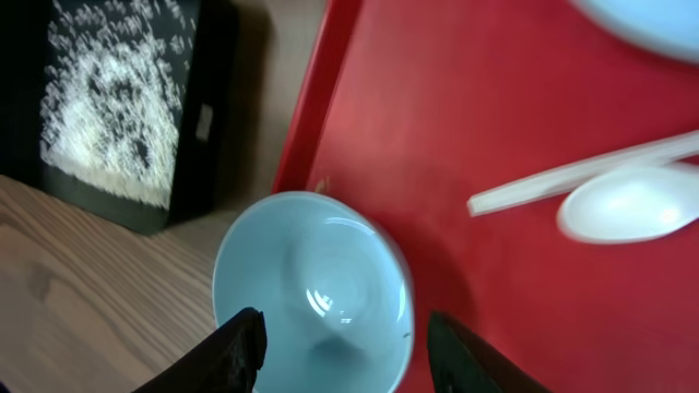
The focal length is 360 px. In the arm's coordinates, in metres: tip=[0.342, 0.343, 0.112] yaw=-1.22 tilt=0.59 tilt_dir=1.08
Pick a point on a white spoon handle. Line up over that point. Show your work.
White spoon handle: at (554, 181)
Spot straight below the gripper: (429, 257)
Offset right in the picture ≈ 0.061 m
Offset up in the picture ≈ 0.042 m
Picture right, in the arm's axes = (cos(yaw), sin(yaw)) = (cos(-1.22), sin(-1.22)) = (0.344, -0.939)
Picture up, in the arm's axes = (-sin(yaw), cos(yaw)) = (0.939, 0.344)
Move = offset right · picture right + offset up · picture up = 0.061 · (0.344, -0.939) + 0.042 · (0.939, 0.344) = (0.060, -0.043) m
Target = tip + move = (0.342, 0.343) + (0.060, -0.043) = (0.402, 0.300) m
Length of the move = √(0.060² + (-0.043)²) = 0.074 m
Lined up already (within 0.02 m)? 0.074 ≥ 0.02, so no
